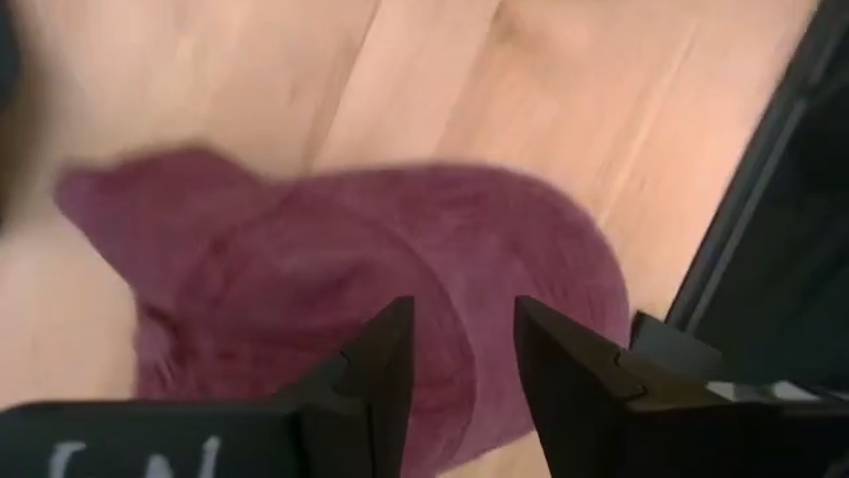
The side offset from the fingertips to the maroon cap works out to 82 mm left.
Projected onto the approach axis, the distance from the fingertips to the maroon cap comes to 73 mm.
